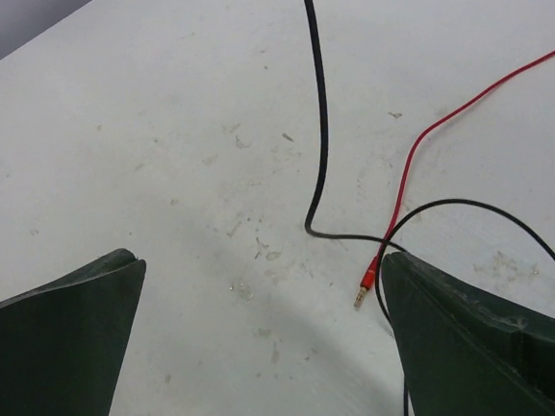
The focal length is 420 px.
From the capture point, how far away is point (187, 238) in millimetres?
322

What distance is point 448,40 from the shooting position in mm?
391

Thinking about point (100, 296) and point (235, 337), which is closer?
point (100, 296)

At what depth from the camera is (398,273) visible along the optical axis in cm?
13.5

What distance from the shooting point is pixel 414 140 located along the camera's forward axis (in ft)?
1.098

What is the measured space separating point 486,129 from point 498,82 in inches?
2.15

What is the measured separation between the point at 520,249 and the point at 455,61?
0.187 m

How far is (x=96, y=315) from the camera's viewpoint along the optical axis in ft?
0.363

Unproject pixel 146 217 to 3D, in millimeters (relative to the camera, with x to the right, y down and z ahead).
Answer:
(-107, 8, 341)

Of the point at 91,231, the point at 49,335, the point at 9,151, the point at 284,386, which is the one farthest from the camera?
the point at 9,151

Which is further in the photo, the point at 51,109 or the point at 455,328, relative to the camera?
the point at 51,109

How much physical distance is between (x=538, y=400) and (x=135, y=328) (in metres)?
0.269

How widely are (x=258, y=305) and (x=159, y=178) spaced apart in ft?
0.493

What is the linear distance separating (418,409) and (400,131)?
261 millimetres

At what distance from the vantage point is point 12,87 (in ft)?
1.570

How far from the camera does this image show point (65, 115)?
1.419ft

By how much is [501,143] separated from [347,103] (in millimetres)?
128

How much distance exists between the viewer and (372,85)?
14.79 inches

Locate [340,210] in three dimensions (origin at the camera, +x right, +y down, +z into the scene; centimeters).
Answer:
(4.7, 0.2, 31.2)

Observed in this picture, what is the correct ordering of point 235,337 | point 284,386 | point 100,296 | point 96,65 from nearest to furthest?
point 100,296
point 284,386
point 235,337
point 96,65

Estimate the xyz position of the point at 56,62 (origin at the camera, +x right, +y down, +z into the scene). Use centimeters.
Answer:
(-26.4, -17.4, 49.0)

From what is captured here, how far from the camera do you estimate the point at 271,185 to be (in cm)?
33.6

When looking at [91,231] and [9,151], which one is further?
[9,151]
